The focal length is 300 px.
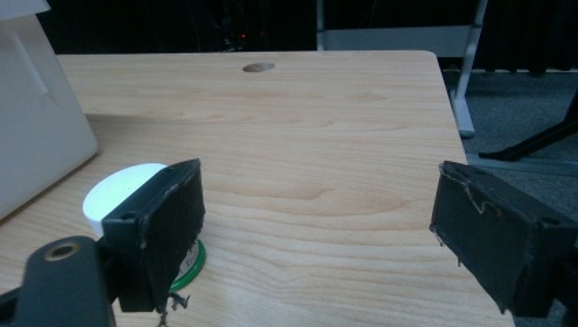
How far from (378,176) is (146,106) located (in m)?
0.29

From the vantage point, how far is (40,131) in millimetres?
216

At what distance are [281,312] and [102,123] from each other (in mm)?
304

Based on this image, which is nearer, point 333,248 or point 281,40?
point 333,248

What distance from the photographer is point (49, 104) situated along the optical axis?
0.22m

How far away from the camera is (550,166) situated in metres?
1.09

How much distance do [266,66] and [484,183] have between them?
413mm

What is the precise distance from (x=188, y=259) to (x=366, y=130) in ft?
0.61

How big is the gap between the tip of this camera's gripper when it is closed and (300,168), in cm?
11.7

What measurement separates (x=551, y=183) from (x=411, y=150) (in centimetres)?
113.7

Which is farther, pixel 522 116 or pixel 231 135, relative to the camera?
pixel 522 116

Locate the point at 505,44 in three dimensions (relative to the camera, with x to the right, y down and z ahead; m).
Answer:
(1.223, -0.672, 1.660)

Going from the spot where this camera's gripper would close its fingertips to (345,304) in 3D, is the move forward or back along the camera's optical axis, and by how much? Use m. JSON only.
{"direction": "forward", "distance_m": 0.025}

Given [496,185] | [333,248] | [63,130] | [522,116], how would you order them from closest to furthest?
[496,185] → [333,248] → [63,130] → [522,116]

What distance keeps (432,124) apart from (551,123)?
151.1 cm

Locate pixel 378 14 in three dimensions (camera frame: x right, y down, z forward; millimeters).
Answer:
(447, -742, 1468)

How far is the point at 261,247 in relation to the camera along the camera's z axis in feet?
0.55

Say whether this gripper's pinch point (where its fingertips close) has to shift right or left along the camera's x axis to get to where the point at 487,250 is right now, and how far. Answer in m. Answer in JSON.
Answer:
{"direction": "right", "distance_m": 0.040}

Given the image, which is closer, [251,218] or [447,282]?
[447,282]

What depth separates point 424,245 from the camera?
0.16m

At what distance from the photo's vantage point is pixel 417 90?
33.1 cm

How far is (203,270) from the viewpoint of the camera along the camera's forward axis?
159 millimetres

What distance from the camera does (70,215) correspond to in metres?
0.20

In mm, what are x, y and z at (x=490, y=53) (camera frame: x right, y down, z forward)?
(1162, -631, 1695)

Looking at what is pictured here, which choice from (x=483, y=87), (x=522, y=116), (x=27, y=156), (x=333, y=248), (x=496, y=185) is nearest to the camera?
(x=496, y=185)

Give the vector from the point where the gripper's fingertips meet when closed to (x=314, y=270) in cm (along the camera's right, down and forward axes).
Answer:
(0.5, 4.9, 4.1)

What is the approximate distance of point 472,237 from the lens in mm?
77
